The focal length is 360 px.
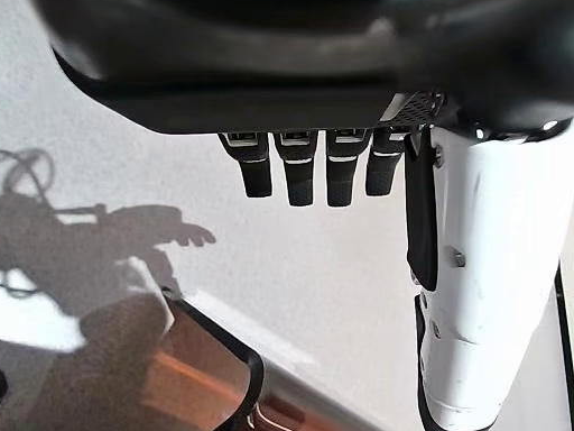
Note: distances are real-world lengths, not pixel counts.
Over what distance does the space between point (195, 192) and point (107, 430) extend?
33.6cm

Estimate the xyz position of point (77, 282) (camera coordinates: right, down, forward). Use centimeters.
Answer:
(-26.1, 8.4, 47.7)

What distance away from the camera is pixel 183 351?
526mm

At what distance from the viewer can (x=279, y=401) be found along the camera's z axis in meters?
0.213

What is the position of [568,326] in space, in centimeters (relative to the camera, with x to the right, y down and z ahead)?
(89.3, 34.9, 106.9)

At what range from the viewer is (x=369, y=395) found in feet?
2.291

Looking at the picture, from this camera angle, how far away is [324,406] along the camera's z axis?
0.782 feet

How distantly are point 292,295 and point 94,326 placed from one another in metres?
0.304

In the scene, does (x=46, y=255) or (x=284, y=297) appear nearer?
(x=46, y=255)

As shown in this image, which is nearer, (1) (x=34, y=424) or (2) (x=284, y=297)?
(1) (x=34, y=424)

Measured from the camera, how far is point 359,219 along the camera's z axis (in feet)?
2.504

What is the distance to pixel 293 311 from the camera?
0.642m

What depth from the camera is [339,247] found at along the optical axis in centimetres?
72.4

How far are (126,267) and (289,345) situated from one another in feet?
0.964

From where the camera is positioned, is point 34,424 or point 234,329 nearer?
point 34,424

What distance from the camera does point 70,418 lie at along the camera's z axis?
17.50 inches

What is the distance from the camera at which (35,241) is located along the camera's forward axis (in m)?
0.463

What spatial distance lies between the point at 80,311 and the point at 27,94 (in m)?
0.283

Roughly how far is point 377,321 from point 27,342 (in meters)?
0.580

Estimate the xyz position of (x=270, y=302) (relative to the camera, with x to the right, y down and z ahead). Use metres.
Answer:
(-0.027, 0.148, 0.621)

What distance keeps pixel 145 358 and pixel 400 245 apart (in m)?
0.565
